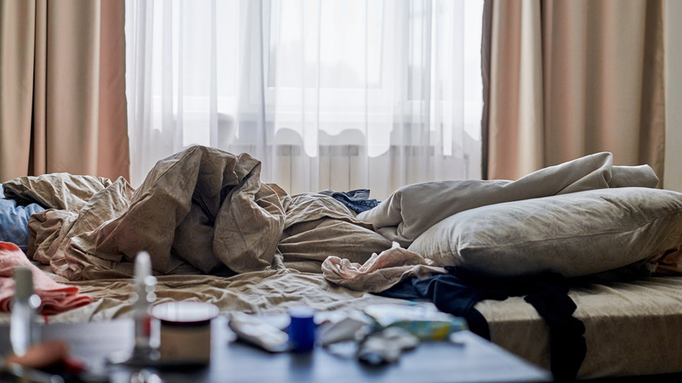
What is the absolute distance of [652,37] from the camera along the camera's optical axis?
10.6 ft

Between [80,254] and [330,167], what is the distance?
1.69m

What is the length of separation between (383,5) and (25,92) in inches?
66.0

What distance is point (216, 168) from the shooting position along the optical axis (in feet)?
4.83

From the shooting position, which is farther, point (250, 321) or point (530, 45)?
point (530, 45)

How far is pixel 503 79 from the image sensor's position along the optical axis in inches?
122

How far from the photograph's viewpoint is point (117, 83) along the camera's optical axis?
282cm

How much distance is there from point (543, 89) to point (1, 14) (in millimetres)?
2559

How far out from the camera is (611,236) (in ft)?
4.29

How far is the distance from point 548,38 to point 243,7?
154cm

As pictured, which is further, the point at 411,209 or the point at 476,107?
the point at 476,107

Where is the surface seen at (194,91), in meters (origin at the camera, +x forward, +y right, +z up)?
(2.85, -0.68, 0.47)

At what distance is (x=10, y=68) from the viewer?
2.65 metres

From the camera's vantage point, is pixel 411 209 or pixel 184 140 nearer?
pixel 411 209

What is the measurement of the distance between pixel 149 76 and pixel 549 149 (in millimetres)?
2016

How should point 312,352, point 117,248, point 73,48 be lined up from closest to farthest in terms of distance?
point 312,352 → point 117,248 → point 73,48

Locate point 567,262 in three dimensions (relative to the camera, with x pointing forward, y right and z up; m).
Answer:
(1.30, 0.48, -0.15)

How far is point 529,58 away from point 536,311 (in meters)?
2.16

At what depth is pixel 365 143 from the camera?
9.71ft

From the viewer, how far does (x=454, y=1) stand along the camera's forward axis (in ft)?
10.0

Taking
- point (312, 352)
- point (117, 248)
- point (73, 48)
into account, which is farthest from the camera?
point (73, 48)

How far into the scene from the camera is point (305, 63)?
2.91 metres

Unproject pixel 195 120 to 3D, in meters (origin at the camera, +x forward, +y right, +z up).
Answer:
(2.85, -0.68, 0.33)
